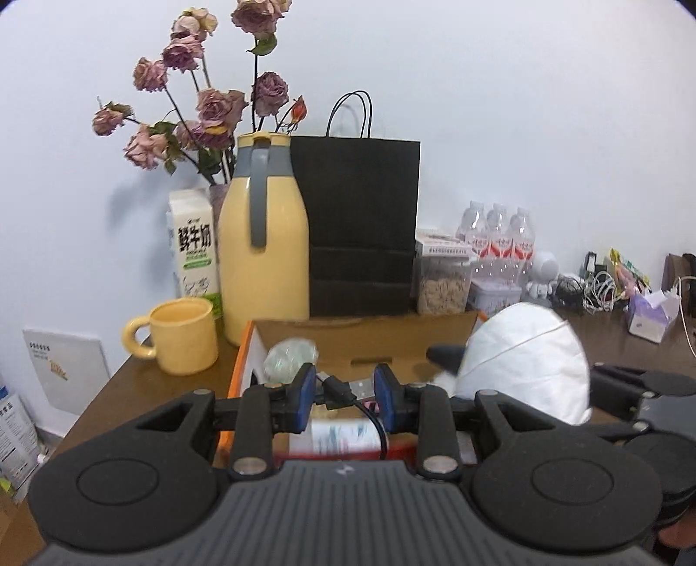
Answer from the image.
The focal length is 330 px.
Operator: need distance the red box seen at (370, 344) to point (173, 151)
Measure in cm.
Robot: 44.5 centimetres
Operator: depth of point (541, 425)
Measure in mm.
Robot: 73 millimetres
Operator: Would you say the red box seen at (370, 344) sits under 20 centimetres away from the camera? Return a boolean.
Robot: False
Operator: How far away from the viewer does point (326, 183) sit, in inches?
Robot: 21.6 inches
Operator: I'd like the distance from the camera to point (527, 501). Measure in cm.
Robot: 4.3 centimetres
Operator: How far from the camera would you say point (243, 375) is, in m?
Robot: 0.294 metres
